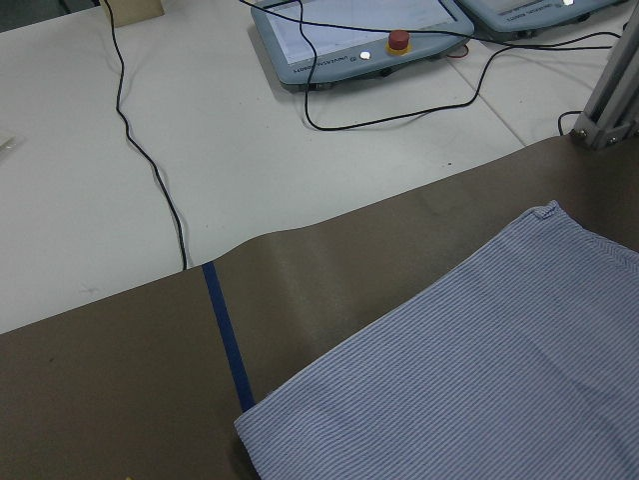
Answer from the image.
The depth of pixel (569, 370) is 32.6 cm.
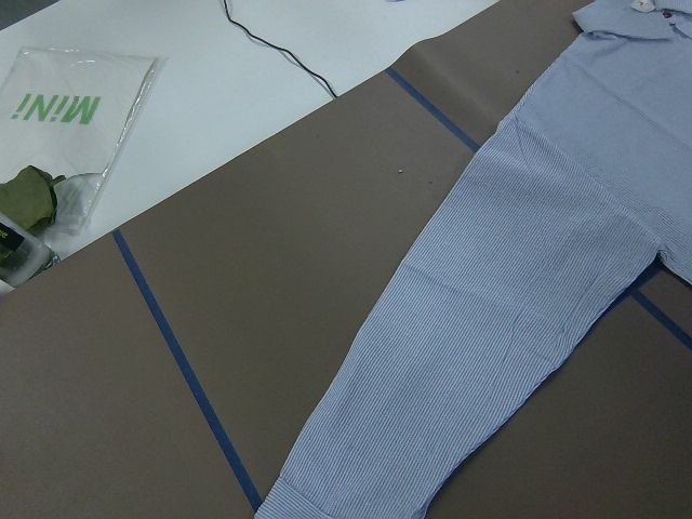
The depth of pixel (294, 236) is 56.1 cm.
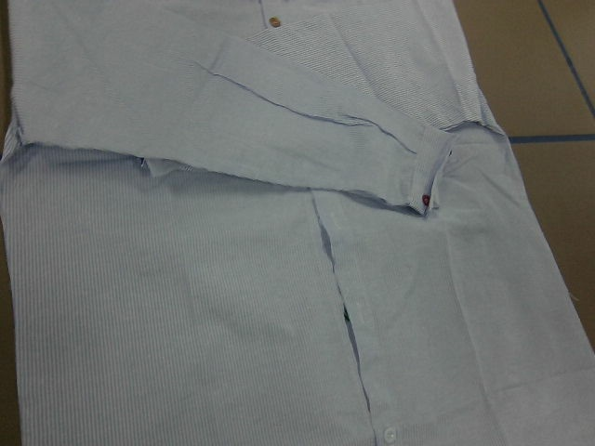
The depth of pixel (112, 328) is 33.8 cm.
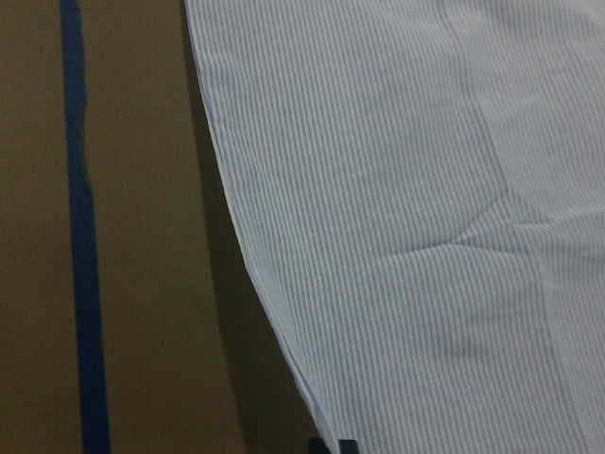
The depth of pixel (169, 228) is 19.2 cm.
